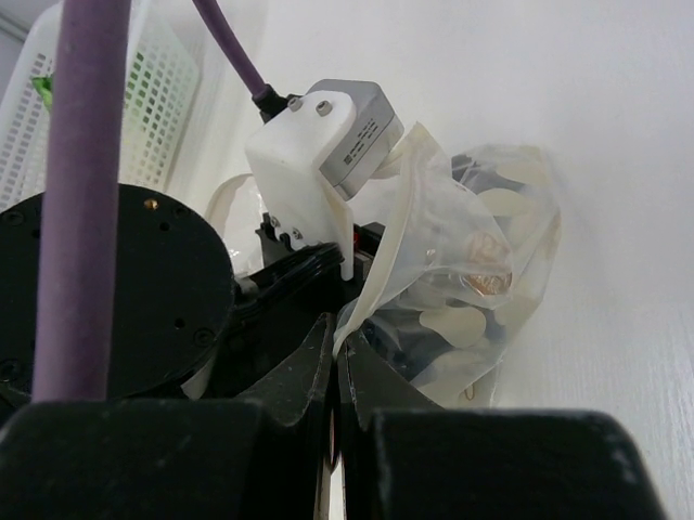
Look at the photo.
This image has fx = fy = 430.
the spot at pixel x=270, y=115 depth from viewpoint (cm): 17.7
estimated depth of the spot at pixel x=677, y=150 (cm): 24.6
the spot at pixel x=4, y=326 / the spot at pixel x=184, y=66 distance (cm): 45.7
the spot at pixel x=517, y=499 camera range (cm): 2.9
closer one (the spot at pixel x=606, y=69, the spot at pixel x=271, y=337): spot at pixel x=271, y=337
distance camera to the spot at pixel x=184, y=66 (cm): 47.5
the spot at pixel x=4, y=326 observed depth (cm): 9.8
